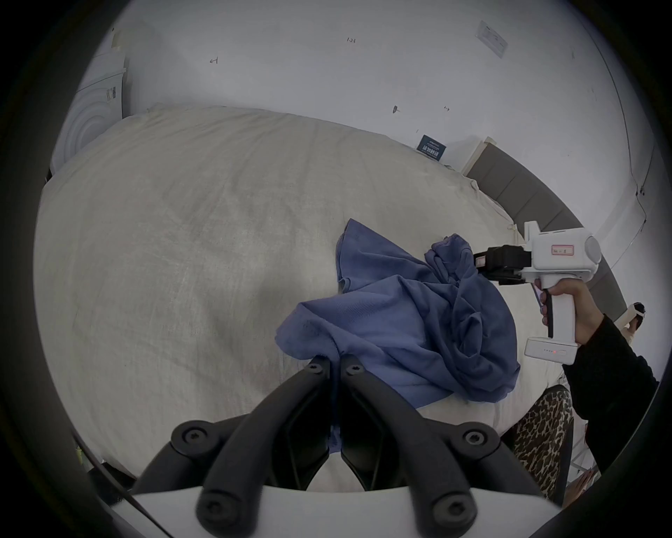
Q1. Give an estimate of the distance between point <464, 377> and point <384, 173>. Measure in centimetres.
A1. 49.5

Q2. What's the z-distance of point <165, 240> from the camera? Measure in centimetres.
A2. 18.2

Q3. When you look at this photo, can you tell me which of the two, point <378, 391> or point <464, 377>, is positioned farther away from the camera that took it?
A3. point <464, 377>

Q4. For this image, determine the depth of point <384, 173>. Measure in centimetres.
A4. 48.6

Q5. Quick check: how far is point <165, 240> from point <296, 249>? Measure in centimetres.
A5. 17.0

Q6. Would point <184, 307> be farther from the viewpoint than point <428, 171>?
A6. no

